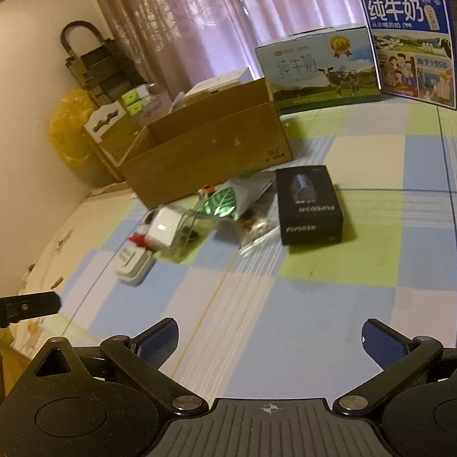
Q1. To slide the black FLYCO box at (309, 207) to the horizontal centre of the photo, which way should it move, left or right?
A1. left

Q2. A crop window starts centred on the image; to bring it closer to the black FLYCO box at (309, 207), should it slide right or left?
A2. right

